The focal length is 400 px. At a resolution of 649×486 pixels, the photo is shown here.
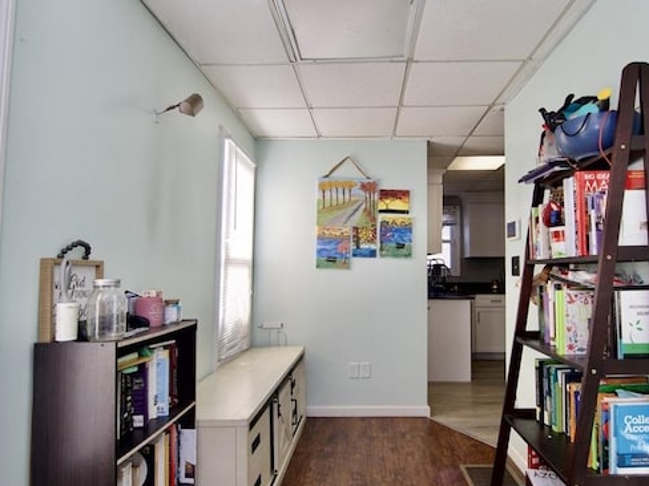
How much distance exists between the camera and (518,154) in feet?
8.61

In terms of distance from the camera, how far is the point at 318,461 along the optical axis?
2.73m

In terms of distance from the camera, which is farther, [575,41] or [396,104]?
[396,104]

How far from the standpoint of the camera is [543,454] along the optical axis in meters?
1.41

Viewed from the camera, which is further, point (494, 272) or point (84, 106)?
point (494, 272)

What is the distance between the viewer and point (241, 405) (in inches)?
79.2

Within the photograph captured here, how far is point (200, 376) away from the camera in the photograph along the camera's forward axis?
2533 millimetres

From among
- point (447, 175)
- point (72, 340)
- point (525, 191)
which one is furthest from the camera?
point (447, 175)

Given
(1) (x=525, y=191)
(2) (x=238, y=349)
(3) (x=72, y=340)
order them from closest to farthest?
1. (3) (x=72, y=340)
2. (1) (x=525, y=191)
3. (2) (x=238, y=349)

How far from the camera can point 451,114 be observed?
3.03 meters

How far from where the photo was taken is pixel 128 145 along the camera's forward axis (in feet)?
5.79

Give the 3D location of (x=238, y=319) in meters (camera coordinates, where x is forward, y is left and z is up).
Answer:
(3.29, 0.69, -0.63)

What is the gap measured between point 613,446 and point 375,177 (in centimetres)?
283

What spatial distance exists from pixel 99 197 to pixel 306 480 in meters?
2.06

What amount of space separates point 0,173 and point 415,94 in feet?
7.61

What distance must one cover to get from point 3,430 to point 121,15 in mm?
1585

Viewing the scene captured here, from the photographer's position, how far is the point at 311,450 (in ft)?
9.48

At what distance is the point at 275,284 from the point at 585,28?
2904mm

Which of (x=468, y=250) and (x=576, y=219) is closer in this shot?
(x=576, y=219)

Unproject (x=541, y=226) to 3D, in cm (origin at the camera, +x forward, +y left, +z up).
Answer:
(171, -98, 7)

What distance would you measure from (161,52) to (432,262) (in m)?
4.90

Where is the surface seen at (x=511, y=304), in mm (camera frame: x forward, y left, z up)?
(2715, -1335, -442)

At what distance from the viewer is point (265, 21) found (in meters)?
2.00
